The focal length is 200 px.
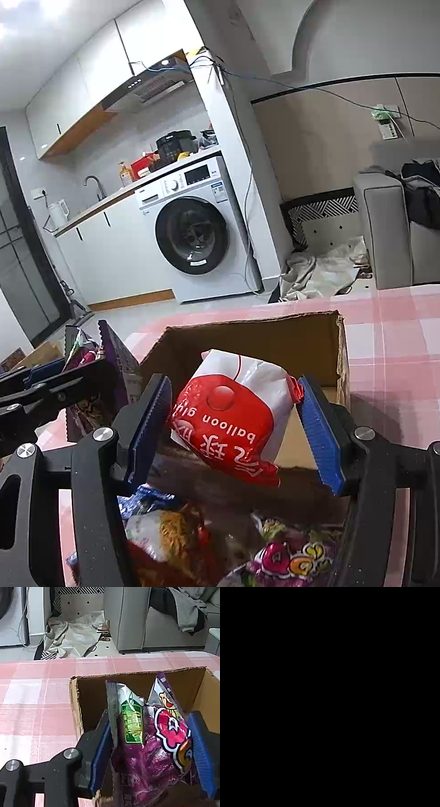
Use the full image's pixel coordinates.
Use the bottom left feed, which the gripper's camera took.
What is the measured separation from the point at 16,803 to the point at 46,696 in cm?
44.6

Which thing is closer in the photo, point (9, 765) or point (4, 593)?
point (9, 765)

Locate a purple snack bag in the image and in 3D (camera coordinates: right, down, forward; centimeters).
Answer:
(151, 759), at (2.1, 3.5, 10.7)

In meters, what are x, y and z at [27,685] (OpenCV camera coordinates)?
(-0.223, -0.023, 0.515)

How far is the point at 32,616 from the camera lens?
1.726 m

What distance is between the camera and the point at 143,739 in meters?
0.111

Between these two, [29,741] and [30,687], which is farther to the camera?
[30,687]

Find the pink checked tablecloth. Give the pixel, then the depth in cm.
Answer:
(3, 706), 45.0 cm

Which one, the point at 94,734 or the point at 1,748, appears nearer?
the point at 94,734

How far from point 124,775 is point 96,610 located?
2.394m

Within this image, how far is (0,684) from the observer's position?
1.667 feet

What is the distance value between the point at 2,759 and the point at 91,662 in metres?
0.389

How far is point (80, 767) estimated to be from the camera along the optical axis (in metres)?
0.084

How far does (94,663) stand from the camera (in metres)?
0.616

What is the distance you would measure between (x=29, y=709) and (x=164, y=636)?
58.51 inches

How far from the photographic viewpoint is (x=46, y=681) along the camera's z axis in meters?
0.535

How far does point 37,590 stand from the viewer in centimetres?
158.2

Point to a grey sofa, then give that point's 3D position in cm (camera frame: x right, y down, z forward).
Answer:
(155, 614), at (36.3, -66.7, 152.9)

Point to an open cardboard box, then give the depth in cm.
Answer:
(219,706), 33.3 cm

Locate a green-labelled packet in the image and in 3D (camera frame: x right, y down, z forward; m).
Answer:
(132, 719), at (0.012, 0.013, 0.116)

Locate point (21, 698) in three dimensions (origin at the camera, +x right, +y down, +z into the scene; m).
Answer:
(-0.223, 0.012, 0.477)

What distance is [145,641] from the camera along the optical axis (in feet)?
5.498
